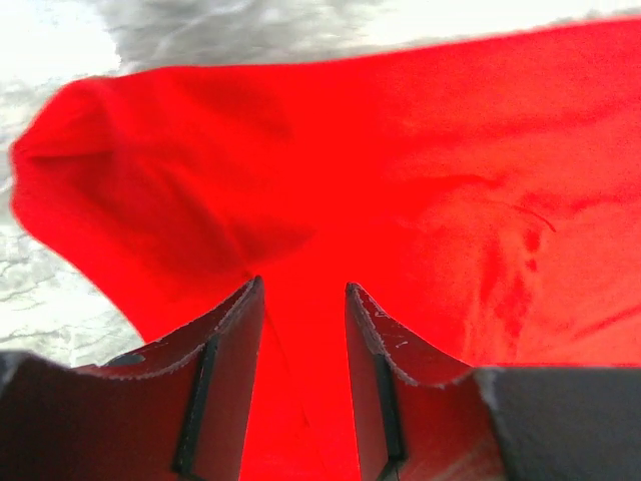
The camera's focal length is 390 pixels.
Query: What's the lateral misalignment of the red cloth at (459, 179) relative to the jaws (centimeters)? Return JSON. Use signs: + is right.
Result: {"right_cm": 8.1}
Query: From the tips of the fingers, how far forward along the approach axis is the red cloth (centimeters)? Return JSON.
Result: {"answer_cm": 8.2}
